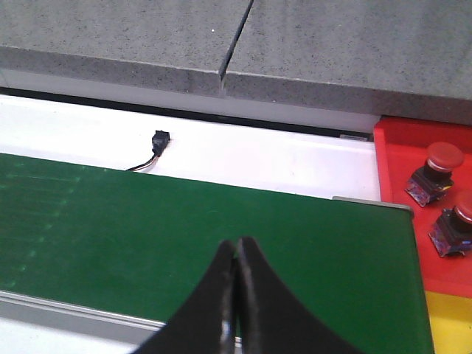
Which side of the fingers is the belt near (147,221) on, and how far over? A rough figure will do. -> 9 cm to the left
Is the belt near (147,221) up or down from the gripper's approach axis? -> down
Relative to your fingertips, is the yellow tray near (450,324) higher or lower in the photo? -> lower
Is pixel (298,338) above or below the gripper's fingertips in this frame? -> below
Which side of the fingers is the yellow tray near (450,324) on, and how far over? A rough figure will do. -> 20 cm to the right
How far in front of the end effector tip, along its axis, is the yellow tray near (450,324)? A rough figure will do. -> 18 cm
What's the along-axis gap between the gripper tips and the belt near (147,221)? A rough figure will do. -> 21 cm
